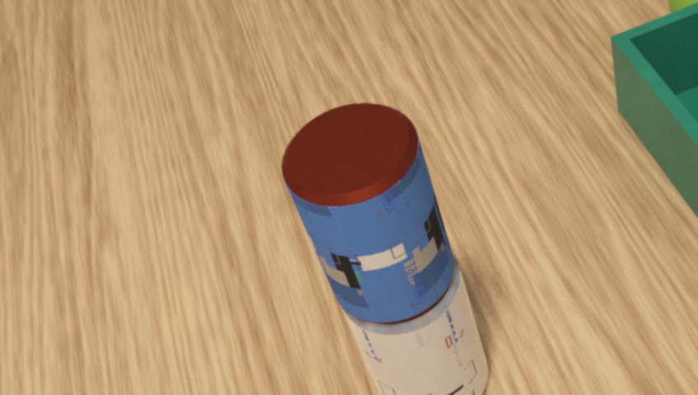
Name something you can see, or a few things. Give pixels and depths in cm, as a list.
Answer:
- can [370, 211]: 53.9 cm

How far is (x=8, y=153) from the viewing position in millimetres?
994

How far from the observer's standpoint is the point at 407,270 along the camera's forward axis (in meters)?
0.58

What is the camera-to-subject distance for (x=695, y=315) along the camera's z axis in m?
0.69

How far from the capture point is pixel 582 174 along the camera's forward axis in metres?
0.80

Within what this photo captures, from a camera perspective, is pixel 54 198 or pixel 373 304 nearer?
pixel 373 304

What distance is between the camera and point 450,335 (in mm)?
628

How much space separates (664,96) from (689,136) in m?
0.04

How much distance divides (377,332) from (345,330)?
14.4cm

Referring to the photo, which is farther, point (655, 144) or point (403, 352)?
point (655, 144)

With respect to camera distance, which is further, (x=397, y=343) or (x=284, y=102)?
(x=284, y=102)

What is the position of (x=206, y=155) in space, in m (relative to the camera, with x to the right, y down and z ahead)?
(-0.123, -0.036, 0.920)

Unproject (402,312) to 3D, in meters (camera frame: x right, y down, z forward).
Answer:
(0.030, 0.064, 0.600)

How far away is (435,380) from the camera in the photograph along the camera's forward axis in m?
0.65

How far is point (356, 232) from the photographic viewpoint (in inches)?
21.65

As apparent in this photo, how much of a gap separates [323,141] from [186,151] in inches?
15.31

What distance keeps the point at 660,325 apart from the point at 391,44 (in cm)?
38.2

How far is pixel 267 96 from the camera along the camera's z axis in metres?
0.95
